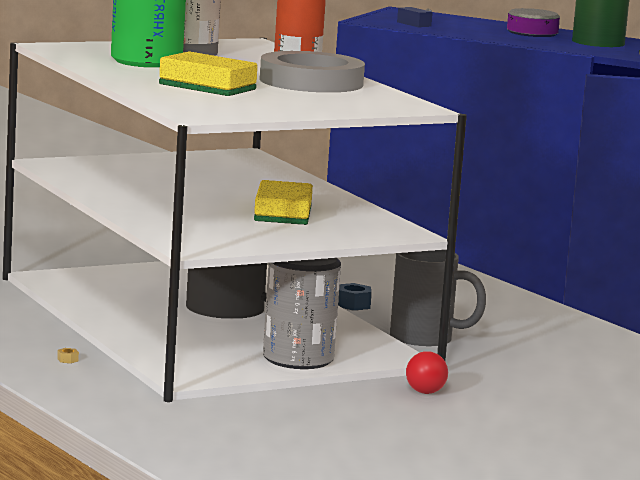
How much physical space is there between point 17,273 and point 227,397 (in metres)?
0.449

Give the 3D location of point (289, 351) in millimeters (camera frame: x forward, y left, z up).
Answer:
(2229, 31, -113)

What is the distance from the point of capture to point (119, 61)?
93.06 inches

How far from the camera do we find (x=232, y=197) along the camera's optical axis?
7.785ft

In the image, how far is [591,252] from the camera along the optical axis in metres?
3.317

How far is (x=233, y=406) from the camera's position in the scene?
2135 millimetres

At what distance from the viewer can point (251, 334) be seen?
234.2cm

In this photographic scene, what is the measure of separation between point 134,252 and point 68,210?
21.2 centimetres

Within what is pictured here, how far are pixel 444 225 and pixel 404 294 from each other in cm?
121.3

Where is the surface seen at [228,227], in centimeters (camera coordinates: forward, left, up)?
(224.5, 9.4, 1.3)

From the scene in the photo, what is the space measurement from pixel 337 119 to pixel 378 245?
0.478ft

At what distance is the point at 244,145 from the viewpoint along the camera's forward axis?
605.2 cm

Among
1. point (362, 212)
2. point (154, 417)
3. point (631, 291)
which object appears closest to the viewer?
point (154, 417)

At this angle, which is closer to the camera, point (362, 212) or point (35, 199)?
point (362, 212)

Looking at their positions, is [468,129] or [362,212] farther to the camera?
[468,129]

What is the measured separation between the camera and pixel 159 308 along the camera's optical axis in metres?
2.413

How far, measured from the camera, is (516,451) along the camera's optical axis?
206.5cm

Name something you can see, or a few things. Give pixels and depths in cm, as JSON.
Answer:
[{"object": "sponge", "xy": [208, 73], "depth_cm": 223.3}]
